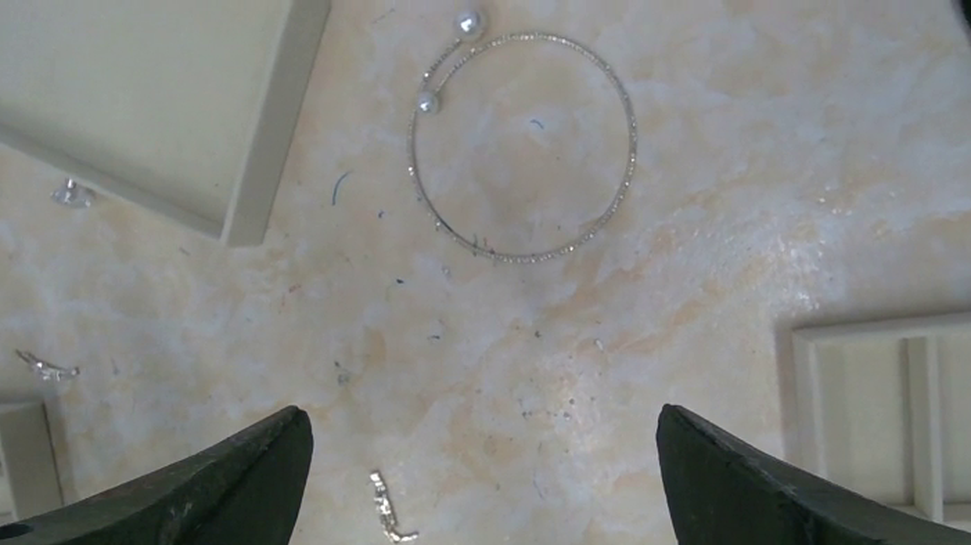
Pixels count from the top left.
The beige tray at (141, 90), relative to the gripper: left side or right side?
Left.
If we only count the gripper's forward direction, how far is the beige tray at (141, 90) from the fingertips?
Approximately 23.7 centimetres.
